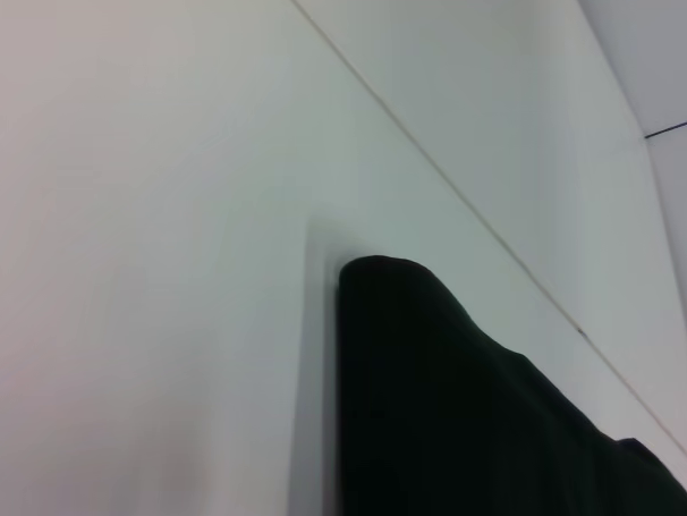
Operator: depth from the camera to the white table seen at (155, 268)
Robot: Around 0.198 meters.
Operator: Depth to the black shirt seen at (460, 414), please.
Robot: I'd say 0.234 meters.
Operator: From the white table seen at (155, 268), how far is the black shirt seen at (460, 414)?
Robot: Approximately 0.112 meters.
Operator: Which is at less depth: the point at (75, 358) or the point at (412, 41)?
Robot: The point at (75, 358) is in front.
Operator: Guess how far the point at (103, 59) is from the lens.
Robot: That's 0.204 meters.
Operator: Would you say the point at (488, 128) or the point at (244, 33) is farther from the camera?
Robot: The point at (488, 128) lies farther out.
